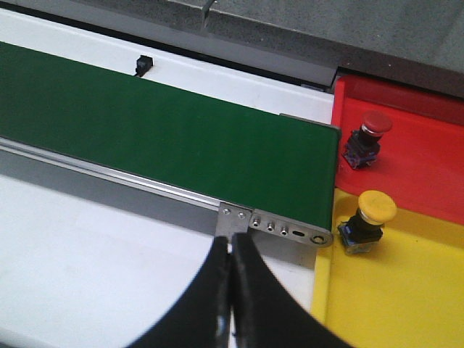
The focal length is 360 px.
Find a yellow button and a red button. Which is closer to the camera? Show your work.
Yellow button: pixel (378, 206), depth ≈ 35.3 cm
Red button: pixel (378, 122), depth ≈ 44.0 cm
Compare the depths: 35.3 < 44.0
Answer: yellow button
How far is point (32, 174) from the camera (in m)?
0.436
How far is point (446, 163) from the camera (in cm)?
51.4
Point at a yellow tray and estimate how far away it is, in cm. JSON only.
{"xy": [395, 295], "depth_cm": 37.4}
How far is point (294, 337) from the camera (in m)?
0.062
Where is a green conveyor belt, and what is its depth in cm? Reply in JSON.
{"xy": [230, 152], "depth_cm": 39.3}
